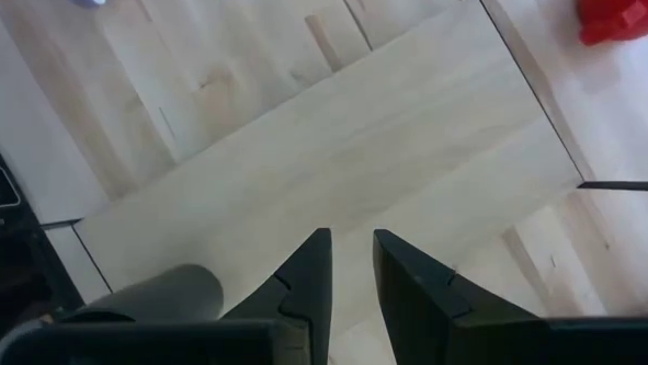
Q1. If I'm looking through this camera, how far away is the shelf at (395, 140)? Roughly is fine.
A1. Seen from the camera, the shelf at (395, 140) lies at a depth of 12 inches.

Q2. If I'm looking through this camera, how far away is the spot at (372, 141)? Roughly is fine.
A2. Seen from the camera, the spot at (372, 141) lies at a depth of 12 inches.

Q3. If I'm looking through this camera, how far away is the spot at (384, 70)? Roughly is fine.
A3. Seen from the camera, the spot at (384, 70) lies at a depth of 12 inches.

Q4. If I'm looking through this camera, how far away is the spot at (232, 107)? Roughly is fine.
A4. Seen from the camera, the spot at (232, 107) lies at a depth of 14 inches.

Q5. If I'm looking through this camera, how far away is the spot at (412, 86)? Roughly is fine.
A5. Seen from the camera, the spot at (412, 86) lies at a depth of 12 inches.

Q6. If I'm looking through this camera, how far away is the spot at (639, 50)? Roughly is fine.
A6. Seen from the camera, the spot at (639, 50) lies at a depth of 14 inches.

